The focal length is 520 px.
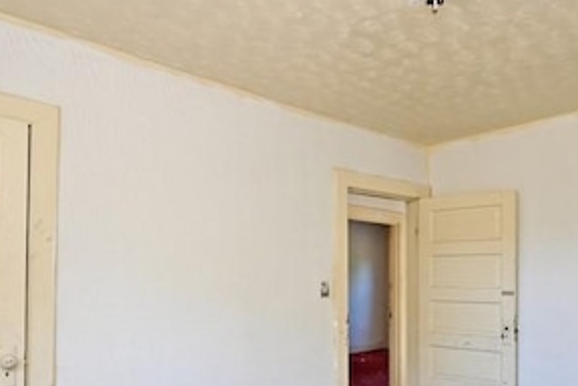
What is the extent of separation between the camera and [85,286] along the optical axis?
2.58m

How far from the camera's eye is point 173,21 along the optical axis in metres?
2.50

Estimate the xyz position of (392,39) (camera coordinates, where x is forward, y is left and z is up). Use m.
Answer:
(2.52, -0.50, 0.69)

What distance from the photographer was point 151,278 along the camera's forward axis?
278 centimetres

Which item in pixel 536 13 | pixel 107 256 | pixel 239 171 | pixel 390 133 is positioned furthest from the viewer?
pixel 390 133

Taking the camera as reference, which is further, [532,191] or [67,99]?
[532,191]

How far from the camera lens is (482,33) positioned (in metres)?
2.40

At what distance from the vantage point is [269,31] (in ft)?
8.27

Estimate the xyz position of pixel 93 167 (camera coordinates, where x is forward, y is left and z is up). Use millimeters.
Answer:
(2706, 908, 89)

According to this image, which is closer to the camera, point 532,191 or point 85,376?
point 85,376

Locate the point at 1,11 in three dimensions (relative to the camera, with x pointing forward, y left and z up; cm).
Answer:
(254, 117, 72)

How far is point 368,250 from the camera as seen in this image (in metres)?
8.66

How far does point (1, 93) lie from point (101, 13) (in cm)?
55

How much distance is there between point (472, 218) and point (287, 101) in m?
1.63

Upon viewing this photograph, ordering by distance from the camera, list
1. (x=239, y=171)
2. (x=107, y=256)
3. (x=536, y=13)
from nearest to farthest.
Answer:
(x=536, y=13), (x=107, y=256), (x=239, y=171)

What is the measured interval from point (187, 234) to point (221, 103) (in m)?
0.80

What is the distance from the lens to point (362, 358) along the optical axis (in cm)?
793

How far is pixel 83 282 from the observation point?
2576 millimetres

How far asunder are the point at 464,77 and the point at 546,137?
1.10 metres

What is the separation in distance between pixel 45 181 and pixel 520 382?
319 cm

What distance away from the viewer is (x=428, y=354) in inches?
155

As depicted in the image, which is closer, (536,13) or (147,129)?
(536,13)

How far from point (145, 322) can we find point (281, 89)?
1522 mm
